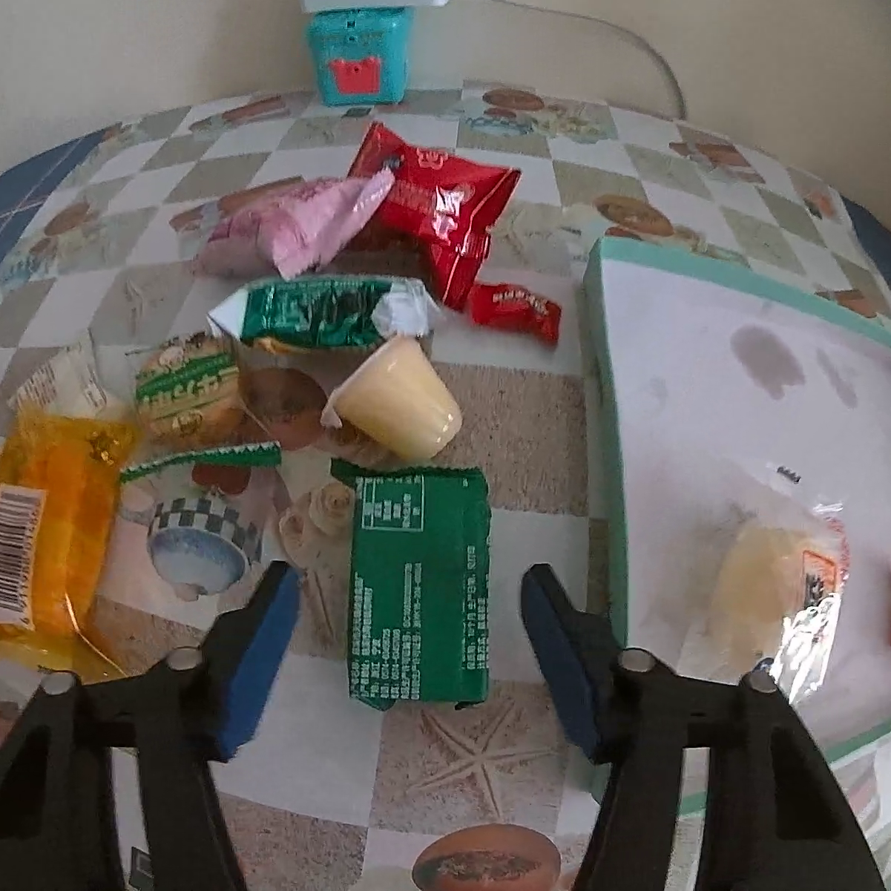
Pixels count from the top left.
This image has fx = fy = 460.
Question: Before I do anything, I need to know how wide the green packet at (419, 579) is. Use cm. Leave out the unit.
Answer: 4.2

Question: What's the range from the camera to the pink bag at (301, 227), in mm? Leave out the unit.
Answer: 154

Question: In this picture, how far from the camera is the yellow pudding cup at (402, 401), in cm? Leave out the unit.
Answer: 15.0

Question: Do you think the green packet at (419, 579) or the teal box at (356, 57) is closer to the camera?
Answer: green packet

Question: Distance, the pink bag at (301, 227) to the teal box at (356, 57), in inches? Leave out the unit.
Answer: 9.7

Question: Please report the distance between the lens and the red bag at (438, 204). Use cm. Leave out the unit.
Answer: 17.0

